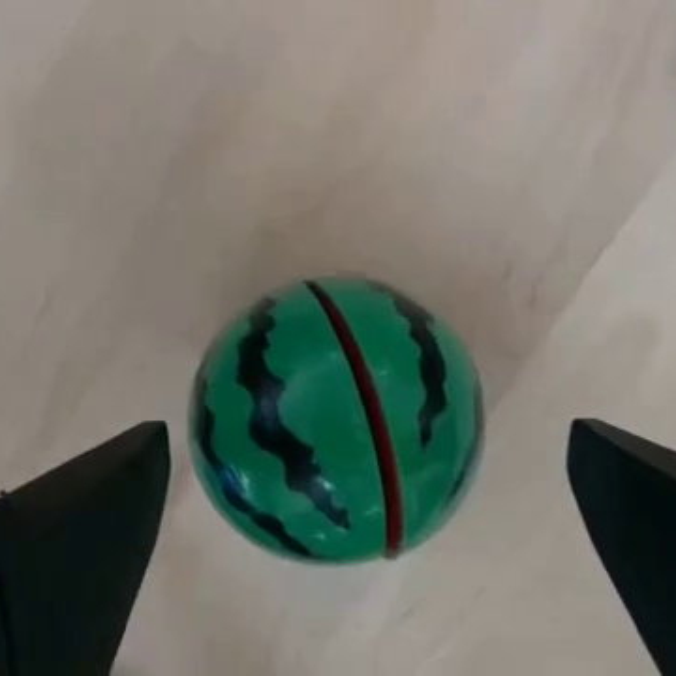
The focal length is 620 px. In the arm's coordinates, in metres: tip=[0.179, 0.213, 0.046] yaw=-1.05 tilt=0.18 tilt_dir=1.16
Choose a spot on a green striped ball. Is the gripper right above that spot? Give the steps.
Green striped ball: at (340, 445)
Going straight down, the gripper lands at: (361, 443)
Gap right in the picture ~ -0.003 m
Gap up in the picture ~ 0.003 m
Picture right, in the arm's axes = (cos(yaw), sin(yaw)) = (cos(-1.05), sin(-1.05)) = (0.498, -0.867)
Picture up, in the arm's axes = (-sin(yaw), cos(yaw)) = (0.867, 0.498)
Move = gap right * picture right + gap up * picture up = -0.003 * (0.498, -0.867) + 0.003 * (0.867, 0.498) = (0.001, 0.004) m
Target = tip + move = (0.179, 0.213) + (0.001, 0.004) = (0.180, 0.217) m
Length of the move = sqrt(0.001**2 + 0.004**2) = 0.004 m
Lined up (within 0.02 m)? 0.004 < 0.02, so yes
